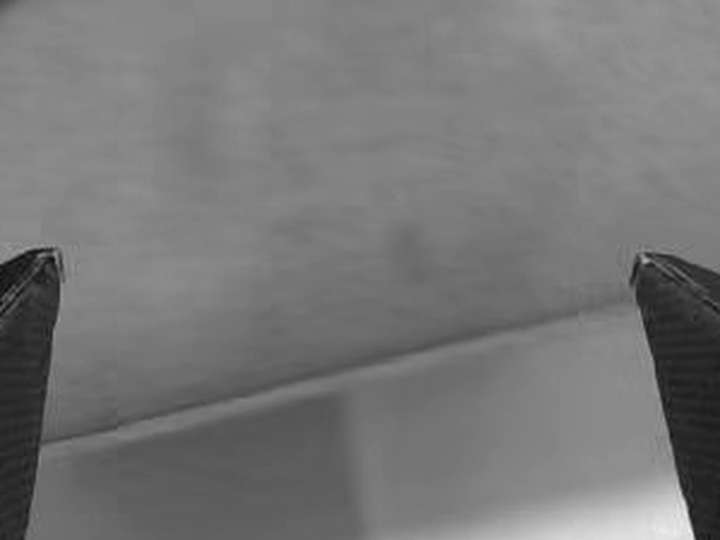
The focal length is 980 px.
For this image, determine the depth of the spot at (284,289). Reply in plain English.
10.0 inches or so.
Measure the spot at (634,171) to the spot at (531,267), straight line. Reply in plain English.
1.3 inches or so.
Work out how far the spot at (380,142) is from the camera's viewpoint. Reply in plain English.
It's 10.0 inches away.
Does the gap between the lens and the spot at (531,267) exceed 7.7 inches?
yes
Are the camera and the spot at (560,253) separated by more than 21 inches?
no
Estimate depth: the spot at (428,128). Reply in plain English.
I'd estimate 9.9 inches.
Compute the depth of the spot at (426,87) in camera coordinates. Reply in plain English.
It's 9.9 inches away.
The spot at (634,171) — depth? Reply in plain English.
9.6 inches or so.
